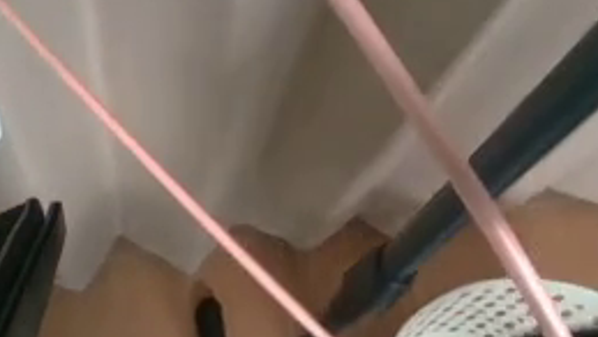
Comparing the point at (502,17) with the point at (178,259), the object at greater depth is the point at (178,259).
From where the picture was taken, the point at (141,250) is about 125 centimeters away.
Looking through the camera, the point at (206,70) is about 65 centimeters away.
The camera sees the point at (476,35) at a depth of 69 centimeters.
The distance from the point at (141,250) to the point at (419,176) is 48 centimeters.
